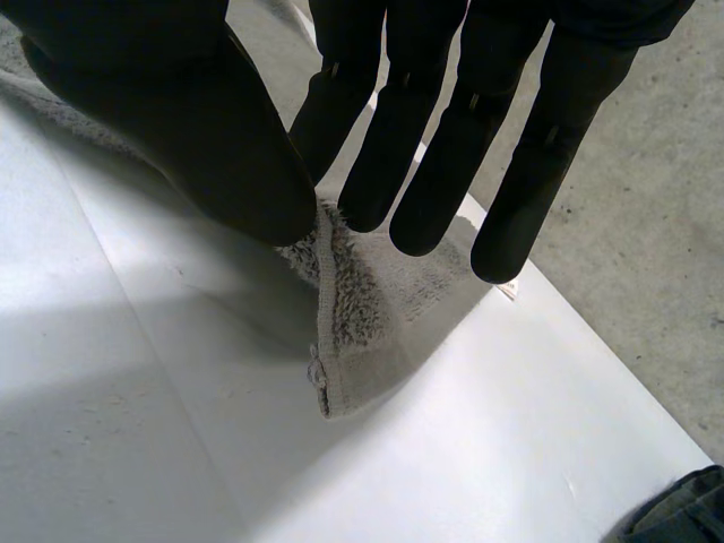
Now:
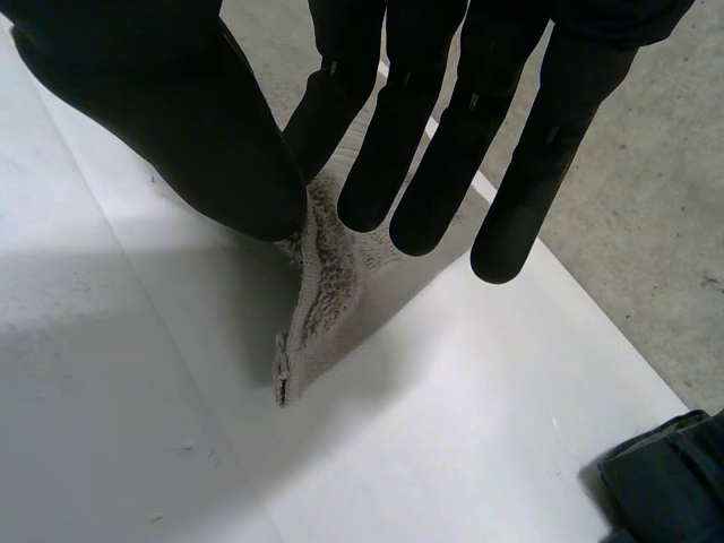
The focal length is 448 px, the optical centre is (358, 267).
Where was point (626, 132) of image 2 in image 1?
[629, 175]
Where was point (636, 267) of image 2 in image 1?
[645, 308]
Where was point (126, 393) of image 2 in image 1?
[163, 509]
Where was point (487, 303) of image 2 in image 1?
[499, 362]
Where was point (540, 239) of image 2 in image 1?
[547, 279]
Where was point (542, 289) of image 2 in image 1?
[552, 336]
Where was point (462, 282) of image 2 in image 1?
[474, 341]
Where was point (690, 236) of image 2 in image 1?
[698, 278]
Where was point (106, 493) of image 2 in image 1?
out of view
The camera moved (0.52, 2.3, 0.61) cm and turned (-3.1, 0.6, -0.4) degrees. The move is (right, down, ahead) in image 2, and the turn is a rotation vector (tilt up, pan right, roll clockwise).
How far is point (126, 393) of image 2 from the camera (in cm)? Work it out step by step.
In image 1: (163, 509)
Lens distortion: small
Without the rotation = (163, 509) rotated by (3.1, -0.6, 0.4) degrees = (161, 478)
Shift in y = 478 - 393 = 85 px
Pixels from centre = 478 - 267 = 211 px
Depth = (focal length * move down - pixels from centre * move ahead) / shift = (448 * 2.3 - 211 * 0.61) / 85 = (1030.4 - 128.71) / 85 = 901.69 / 85 = 10.6 cm
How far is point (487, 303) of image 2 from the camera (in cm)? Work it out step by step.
In image 1: (499, 362)
Lens distortion: small
Without the rotation = (499, 362) rotated by (3.1, -0.6, 0.4) degrees = (492, 338)
Shift in y = 338 - 303 = 35 px
Pixels from centre = 338 - 267 = 71 px
Depth = (focal length * move down - pixels from centre * move ahead) / shift = (448 * 2.3 - 71 * 0.61) / 35 = (1030.4 - 43.31) / 35 = 987.09 / 35 = 28.2 cm
